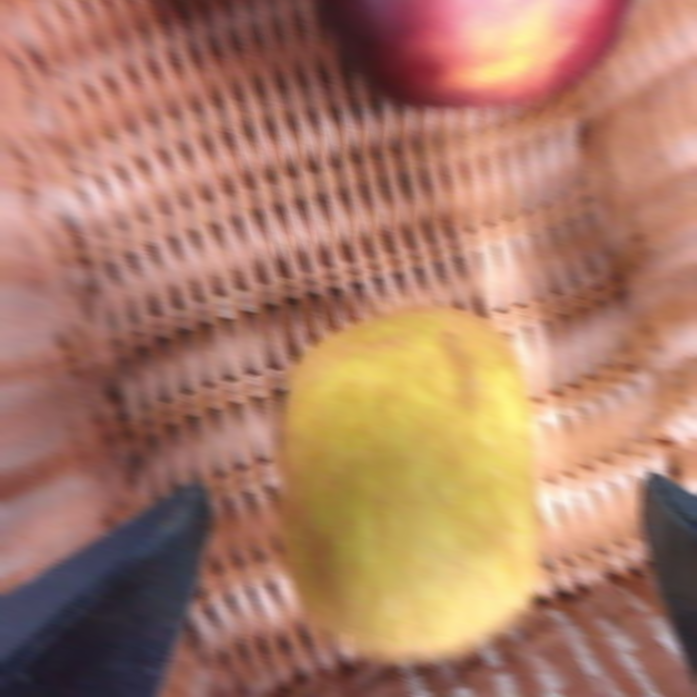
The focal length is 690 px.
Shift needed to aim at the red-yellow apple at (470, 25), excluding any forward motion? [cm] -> 0.7 to the right and 7.9 up
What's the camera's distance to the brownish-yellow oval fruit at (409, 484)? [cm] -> 12.6
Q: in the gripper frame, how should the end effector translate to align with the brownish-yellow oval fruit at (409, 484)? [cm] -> 0.4 to the left and 0.0 up
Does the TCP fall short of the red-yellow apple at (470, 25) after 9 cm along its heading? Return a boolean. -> False
